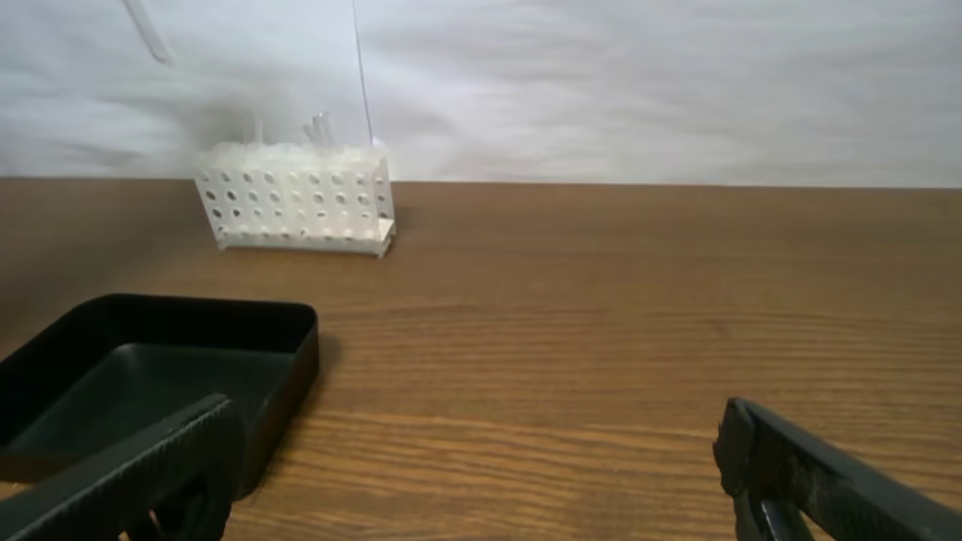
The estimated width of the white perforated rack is 10 cm.
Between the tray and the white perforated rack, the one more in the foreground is the tray.
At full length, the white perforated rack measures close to 18 cm.
